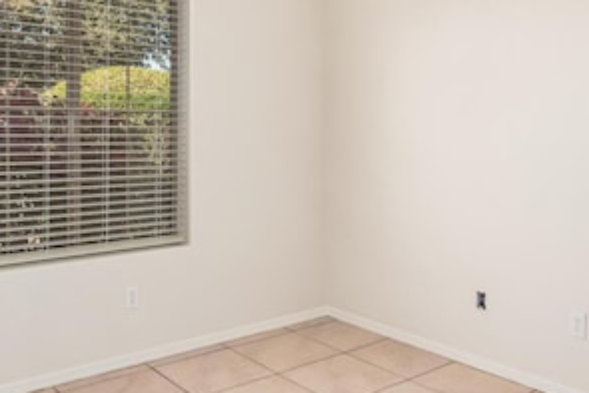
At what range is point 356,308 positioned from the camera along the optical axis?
4267mm

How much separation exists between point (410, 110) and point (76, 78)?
75.6 inches

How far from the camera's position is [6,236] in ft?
10.2

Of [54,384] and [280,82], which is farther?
[280,82]

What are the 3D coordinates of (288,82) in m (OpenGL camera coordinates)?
(-0.04, 0.77, -4.11)

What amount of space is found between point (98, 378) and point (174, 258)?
0.74 meters

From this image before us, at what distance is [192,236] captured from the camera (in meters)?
3.73

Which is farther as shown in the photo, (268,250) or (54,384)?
(268,250)

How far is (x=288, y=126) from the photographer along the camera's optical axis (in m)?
4.14

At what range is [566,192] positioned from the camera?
3036 millimetres

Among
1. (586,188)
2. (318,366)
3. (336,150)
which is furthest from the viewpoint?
(336,150)

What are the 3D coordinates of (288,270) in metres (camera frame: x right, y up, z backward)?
(-0.04, -0.48, -4.24)

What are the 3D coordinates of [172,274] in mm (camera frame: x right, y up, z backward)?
(-703, -437, -3671)

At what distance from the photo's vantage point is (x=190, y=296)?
12.3ft

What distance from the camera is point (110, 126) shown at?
344 cm

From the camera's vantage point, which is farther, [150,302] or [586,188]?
[150,302]

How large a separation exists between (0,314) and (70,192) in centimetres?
67

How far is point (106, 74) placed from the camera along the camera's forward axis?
3384 mm

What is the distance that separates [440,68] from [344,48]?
822 millimetres

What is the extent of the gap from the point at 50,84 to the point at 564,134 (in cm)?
258

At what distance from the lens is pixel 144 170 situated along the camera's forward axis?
3621mm

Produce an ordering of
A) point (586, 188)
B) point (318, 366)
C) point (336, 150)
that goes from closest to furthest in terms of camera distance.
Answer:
point (586, 188)
point (318, 366)
point (336, 150)

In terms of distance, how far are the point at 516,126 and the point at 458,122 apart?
0.36 metres
